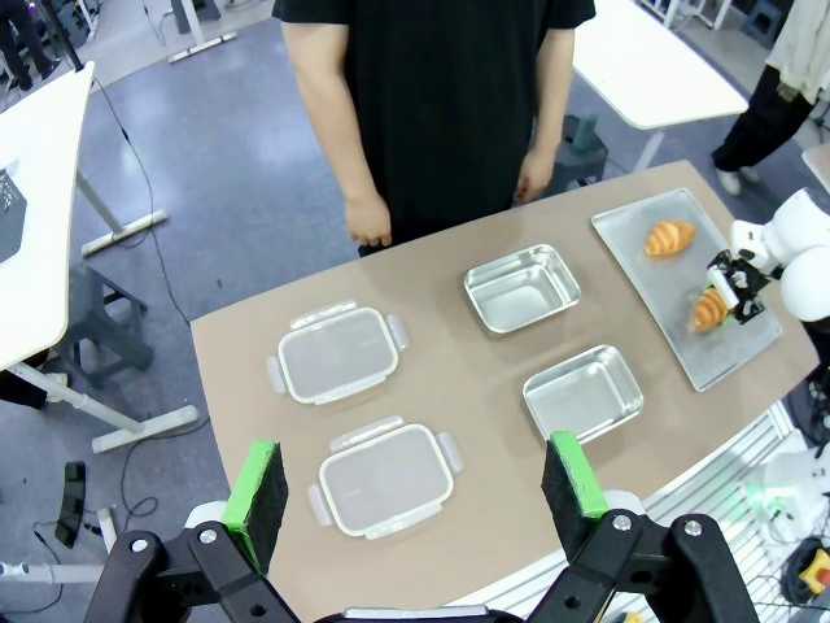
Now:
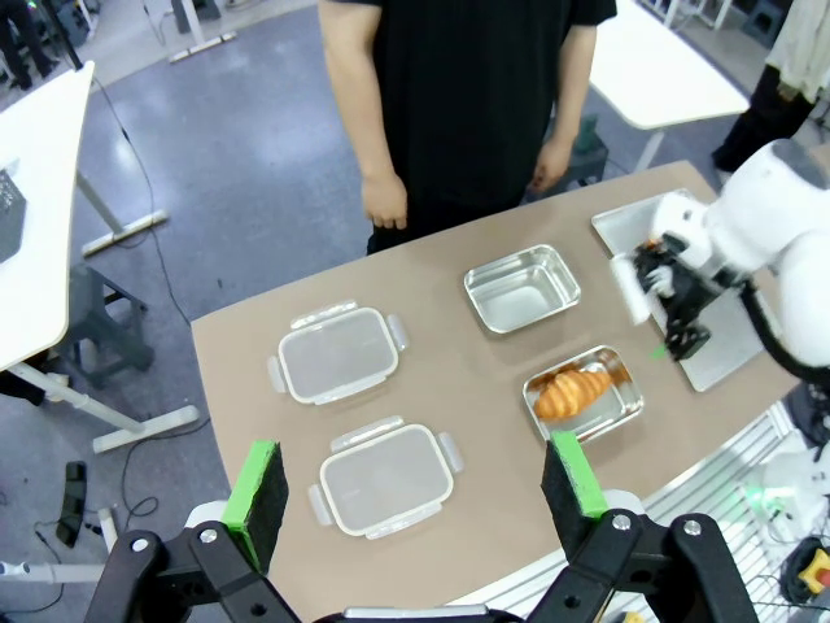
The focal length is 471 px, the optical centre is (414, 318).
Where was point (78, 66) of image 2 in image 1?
[78, 67]
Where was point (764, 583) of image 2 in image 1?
[765, 583]
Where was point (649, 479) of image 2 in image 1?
[648, 479]
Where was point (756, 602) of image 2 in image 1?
[757, 603]
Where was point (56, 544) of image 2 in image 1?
[55, 544]
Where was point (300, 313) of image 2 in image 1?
[299, 313]
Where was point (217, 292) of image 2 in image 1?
[216, 292]
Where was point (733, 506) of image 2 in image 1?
[733, 506]
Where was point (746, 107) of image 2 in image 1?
[745, 107]
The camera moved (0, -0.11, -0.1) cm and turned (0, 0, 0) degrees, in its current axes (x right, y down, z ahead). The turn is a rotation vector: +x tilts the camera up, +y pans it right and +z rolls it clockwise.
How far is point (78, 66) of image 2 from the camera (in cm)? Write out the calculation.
In image 1: (78, 67)
Lens distortion: too large to triangulate
Depth ≈ 120.0 cm
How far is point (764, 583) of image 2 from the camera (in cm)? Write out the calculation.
In image 1: (765, 583)
Lens distortion: too large to triangulate
Depth ≈ 70.0 cm
